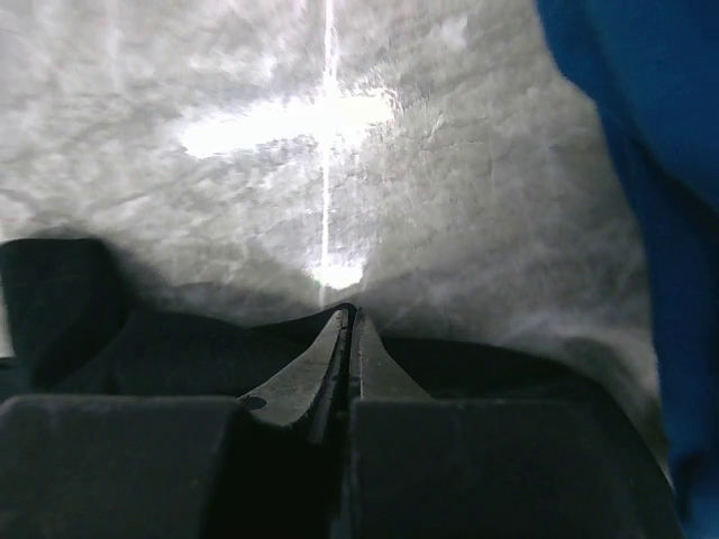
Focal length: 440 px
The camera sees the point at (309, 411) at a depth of 0.070 metres.
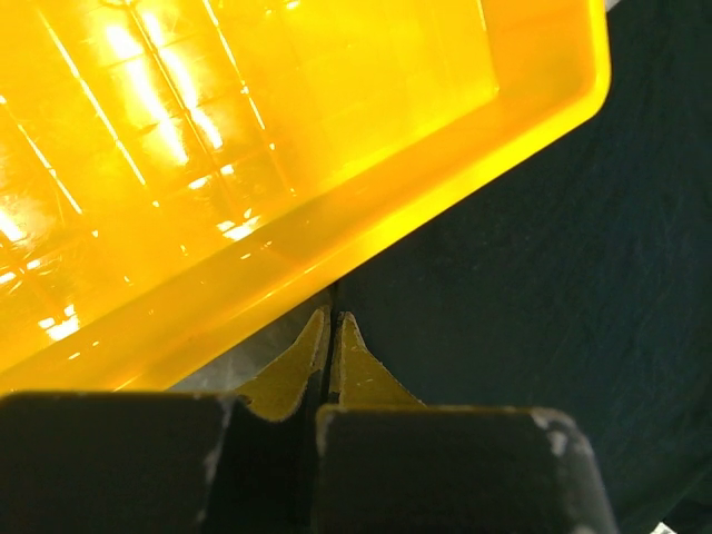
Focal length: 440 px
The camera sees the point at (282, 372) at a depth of 0.091 metres.
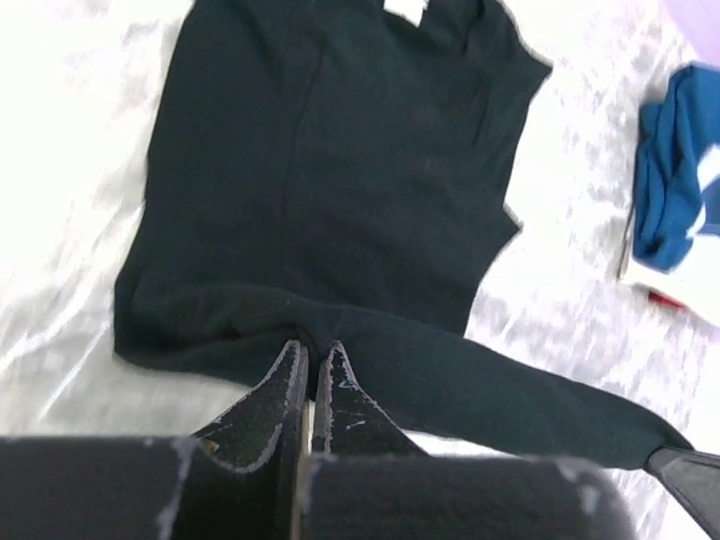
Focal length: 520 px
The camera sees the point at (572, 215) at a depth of 0.503 metres.
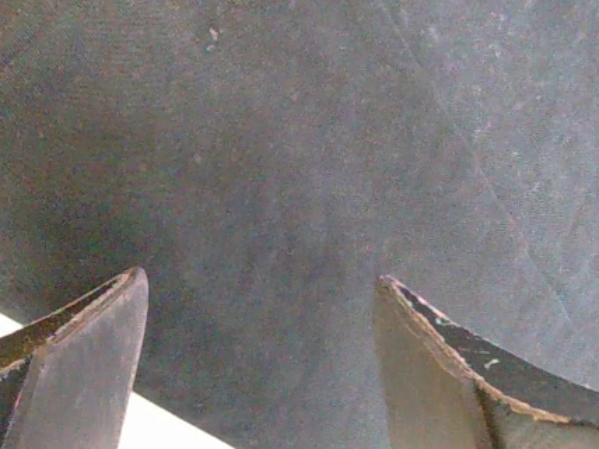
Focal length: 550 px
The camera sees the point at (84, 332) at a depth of 0.101 metres.
